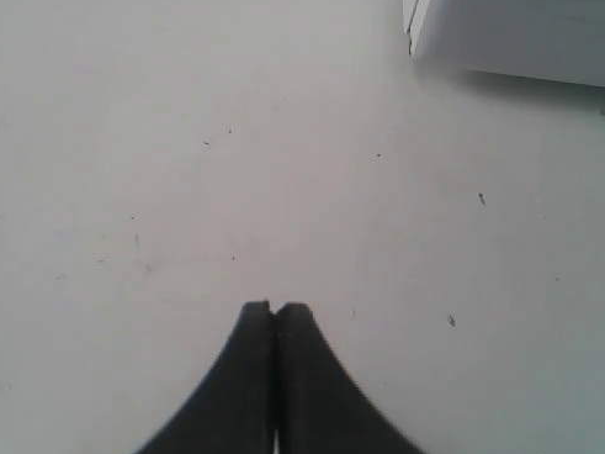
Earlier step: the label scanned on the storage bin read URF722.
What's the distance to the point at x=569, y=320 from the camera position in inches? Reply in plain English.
Close to 10.7 inches.
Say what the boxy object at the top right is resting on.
A pale, scuffed flat surface
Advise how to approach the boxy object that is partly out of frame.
Move the camera to see it fully before gripping
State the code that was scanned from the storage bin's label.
URF722
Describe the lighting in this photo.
The light is soft and rather dim, with no harsh glare.
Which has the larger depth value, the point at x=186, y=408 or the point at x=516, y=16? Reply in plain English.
I'd go with the point at x=516, y=16.
